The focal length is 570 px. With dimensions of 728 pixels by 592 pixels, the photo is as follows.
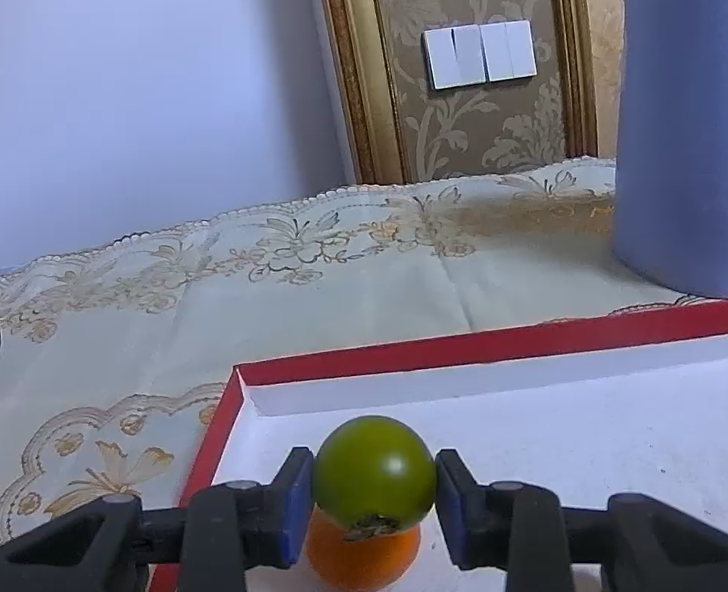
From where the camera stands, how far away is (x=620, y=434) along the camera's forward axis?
23.7 cm

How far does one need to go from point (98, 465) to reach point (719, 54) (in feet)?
1.40

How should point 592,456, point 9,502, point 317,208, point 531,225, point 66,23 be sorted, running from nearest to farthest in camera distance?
point 592,456 → point 9,502 → point 531,225 → point 317,208 → point 66,23

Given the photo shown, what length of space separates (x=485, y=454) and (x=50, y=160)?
83.5cm

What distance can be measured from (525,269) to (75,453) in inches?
12.67

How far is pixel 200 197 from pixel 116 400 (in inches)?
23.39

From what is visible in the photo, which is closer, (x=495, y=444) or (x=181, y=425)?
(x=495, y=444)

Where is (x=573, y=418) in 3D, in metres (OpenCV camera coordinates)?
(0.100, 0.058, 0.253)

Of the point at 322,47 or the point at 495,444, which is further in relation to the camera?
the point at 322,47

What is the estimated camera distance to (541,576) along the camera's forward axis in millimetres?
68

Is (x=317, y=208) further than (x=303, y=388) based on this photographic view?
Yes

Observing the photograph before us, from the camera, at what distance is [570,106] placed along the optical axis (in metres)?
0.83

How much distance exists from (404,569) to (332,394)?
4.51 inches

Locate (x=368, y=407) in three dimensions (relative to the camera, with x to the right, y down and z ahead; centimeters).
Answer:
(0.2, 5.7, 28.8)

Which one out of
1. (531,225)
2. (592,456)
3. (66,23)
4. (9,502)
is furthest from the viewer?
(66,23)

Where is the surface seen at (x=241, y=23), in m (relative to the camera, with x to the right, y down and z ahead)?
(-0.185, -0.414, 0.770)

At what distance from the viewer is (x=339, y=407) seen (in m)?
0.29

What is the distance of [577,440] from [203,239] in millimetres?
418

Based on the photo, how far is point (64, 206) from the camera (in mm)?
827

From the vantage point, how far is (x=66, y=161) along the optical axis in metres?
0.80

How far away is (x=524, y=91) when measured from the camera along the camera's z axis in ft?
2.68

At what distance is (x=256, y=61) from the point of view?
2.629 ft

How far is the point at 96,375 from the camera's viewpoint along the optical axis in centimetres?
36.8
